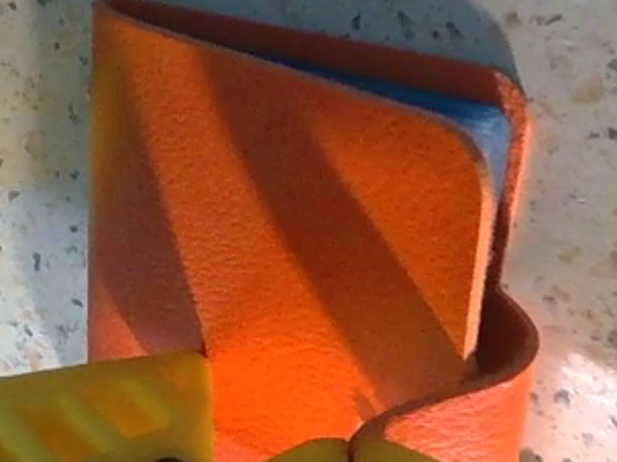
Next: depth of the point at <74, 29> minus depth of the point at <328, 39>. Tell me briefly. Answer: 0.030 m, approximately.
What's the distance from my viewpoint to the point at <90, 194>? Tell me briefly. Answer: 0.136 m from the camera.
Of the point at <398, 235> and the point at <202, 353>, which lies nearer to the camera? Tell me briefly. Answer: The nearer one is the point at <398, 235>.
